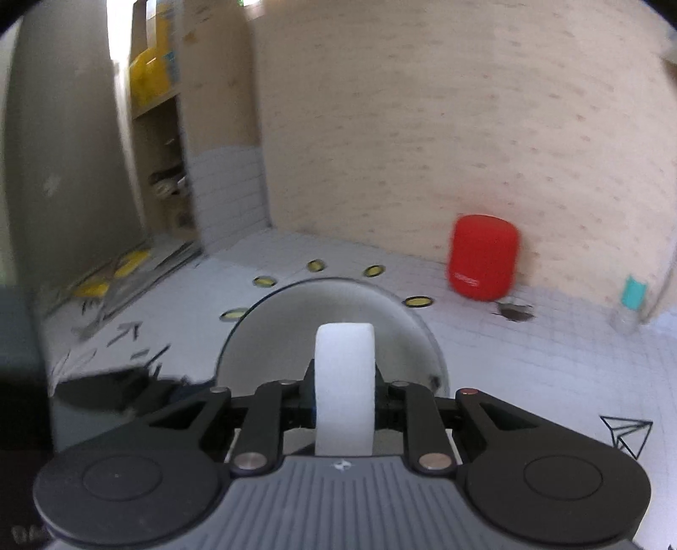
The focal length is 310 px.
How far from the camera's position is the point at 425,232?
454 millimetres

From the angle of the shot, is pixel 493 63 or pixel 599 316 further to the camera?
pixel 599 316

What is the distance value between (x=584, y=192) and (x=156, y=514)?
451 mm

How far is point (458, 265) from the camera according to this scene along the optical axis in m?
0.36

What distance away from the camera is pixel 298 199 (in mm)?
552

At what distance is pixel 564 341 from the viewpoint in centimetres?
28.5

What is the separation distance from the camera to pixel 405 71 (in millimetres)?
335

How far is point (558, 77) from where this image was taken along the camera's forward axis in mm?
232

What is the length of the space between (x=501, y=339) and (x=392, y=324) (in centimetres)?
19.2

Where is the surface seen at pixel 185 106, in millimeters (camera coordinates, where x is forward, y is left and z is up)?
(379, 245, 297)

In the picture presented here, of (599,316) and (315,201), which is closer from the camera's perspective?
(599,316)

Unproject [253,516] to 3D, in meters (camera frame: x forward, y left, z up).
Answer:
(0.043, 0.016, -0.038)

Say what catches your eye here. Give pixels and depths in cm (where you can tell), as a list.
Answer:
- bowl (288,322)
- white sponge (345,364)
- small bottle (631,305)
- red cylinder (482,258): 34.0 cm

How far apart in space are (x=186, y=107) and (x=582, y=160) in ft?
1.85

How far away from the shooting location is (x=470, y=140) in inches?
13.57

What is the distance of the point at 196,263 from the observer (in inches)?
19.40

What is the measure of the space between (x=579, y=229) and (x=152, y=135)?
2.615 feet

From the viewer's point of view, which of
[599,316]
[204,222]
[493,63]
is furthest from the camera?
[204,222]
